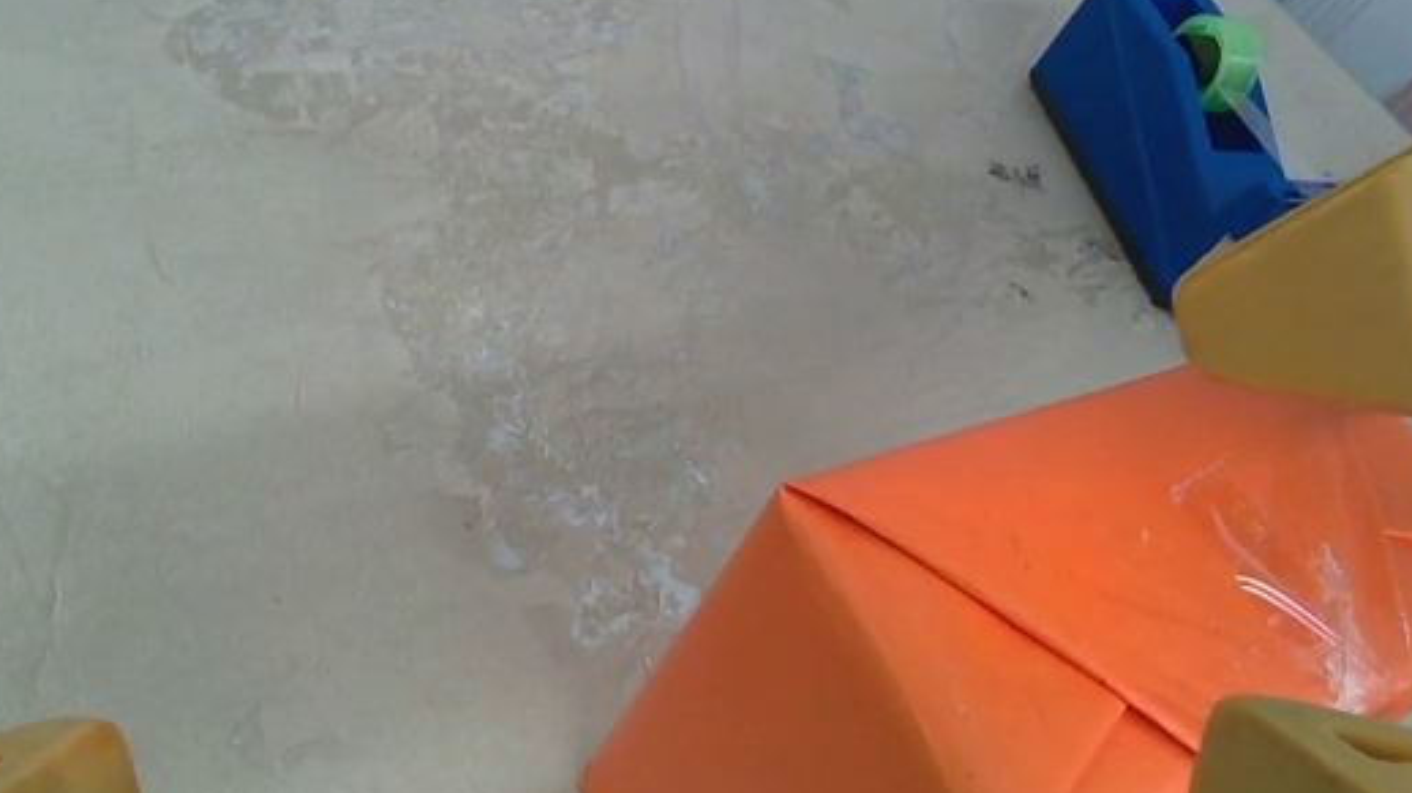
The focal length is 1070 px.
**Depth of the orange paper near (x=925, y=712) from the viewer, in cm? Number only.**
15.0

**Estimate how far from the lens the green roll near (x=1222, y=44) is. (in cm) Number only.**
45.6

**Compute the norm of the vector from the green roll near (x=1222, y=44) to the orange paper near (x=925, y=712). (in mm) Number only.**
417

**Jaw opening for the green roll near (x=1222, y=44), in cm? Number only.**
2.9

